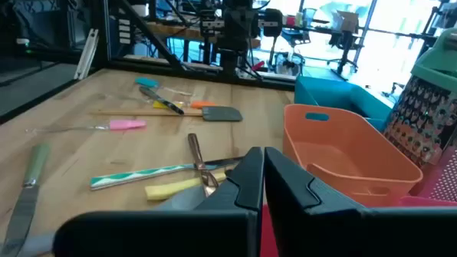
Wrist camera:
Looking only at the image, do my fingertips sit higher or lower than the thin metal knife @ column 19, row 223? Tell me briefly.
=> The fingertips are higher in the image.
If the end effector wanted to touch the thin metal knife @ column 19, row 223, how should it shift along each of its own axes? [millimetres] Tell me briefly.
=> Go 232 mm left, 128 mm down and 96 mm forward.
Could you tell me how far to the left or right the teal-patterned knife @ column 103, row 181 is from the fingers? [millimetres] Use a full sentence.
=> Relative to the jaws, the side-to-side position of the teal-patterned knife @ column 103, row 181 is 187 mm left.
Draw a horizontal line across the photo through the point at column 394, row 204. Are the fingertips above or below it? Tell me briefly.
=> In the photo, the fingertips are above the point at column 394, row 204.
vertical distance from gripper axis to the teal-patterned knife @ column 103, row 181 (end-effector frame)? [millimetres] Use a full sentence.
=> Measured in the wrist cam image, the teal-patterned knife @ column 103, row 181's vertical distance from the end effector's aim line is 127 mm down.
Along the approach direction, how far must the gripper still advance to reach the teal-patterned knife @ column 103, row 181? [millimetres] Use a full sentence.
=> The approach-axis offset between the TCP and the teal-patterned knife @ column 103, row 181 is 166 mm.
